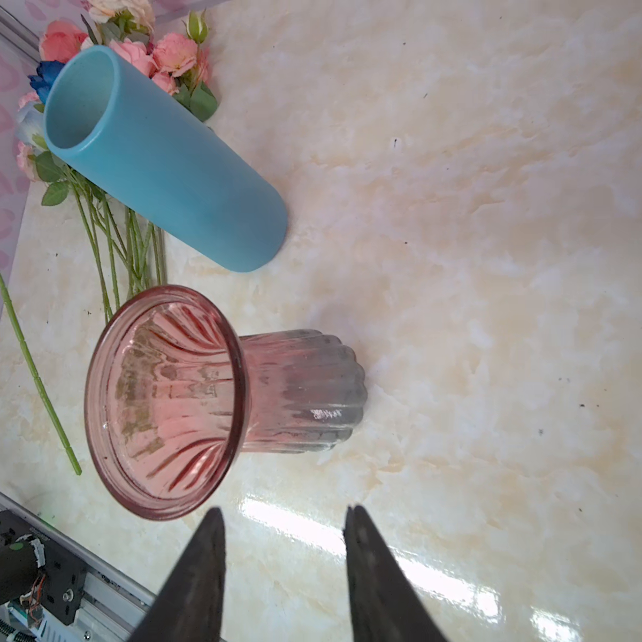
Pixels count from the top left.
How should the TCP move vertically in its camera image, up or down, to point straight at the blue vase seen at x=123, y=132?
up
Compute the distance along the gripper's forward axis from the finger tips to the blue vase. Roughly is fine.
184 millimeters
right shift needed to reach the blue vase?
no
